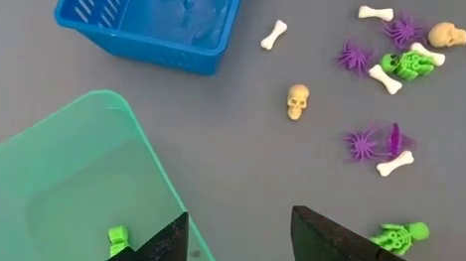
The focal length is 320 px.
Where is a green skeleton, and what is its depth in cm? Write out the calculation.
Location: (410, 65)
Edge pixels: (382, 65), (433, 65)
Size in pixels = 433 − 382 = 51 px
Physical size ≈ 3.6 cm
Distance = focal length × physical size ÷ size in pixels = 320 × 3.6 ÷ 51 = 22.6 cm
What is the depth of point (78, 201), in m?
0.24
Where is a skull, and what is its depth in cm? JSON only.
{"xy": [445, 37], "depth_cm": 22.7}
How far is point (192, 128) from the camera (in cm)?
24.0
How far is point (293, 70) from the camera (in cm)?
24.2
